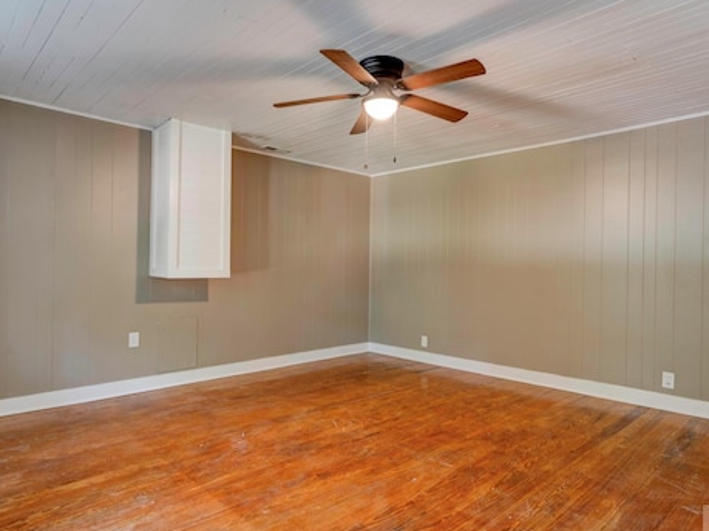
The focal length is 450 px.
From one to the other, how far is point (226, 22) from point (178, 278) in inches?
101

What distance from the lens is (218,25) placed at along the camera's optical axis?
2.40 meters

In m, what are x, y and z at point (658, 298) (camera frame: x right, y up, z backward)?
(2.62, -0.29, -3.79)

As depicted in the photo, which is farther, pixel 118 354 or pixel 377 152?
pixel 377 152

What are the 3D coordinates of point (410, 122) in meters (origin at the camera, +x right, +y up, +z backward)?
(0.49, 1.26, -3.95)

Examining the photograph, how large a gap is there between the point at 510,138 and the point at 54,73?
12.4ft

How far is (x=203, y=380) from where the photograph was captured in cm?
466

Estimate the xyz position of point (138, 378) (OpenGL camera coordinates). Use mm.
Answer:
(-2012, -1060, -4259)

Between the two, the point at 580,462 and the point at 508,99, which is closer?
the point at 580,462

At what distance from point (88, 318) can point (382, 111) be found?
3.14m

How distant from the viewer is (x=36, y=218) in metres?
3.76

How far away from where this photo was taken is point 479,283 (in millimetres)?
5095

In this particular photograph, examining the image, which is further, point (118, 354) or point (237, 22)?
point (118, 354)

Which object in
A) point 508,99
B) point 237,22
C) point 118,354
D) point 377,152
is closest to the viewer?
point 237,22

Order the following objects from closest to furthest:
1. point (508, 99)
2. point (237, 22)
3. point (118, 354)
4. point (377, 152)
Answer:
point (237, 22), point (508, 99), point (118, 354), point (377, 152)

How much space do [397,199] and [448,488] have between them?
4.13 m

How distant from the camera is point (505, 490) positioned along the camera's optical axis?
240cm

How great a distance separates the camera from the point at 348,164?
18.7 ft

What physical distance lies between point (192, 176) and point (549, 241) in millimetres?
3524

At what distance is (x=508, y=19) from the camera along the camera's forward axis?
2.27 metres

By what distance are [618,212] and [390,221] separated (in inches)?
111

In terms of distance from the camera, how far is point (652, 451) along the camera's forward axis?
289 cm

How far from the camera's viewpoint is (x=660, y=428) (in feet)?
10.9
